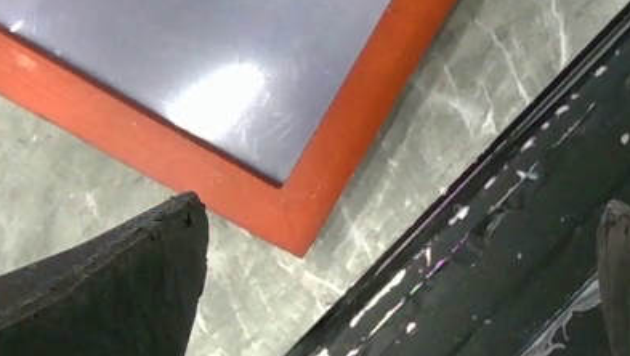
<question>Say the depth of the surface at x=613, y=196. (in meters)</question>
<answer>0.273 m</answer>
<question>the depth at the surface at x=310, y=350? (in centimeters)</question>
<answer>29.5 cm</answer>
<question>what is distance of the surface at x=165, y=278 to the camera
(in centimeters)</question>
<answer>13.2 cm</answer>
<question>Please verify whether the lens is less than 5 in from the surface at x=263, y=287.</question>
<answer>no</answer>
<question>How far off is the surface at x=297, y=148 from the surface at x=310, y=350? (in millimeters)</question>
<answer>85 mm</answer>
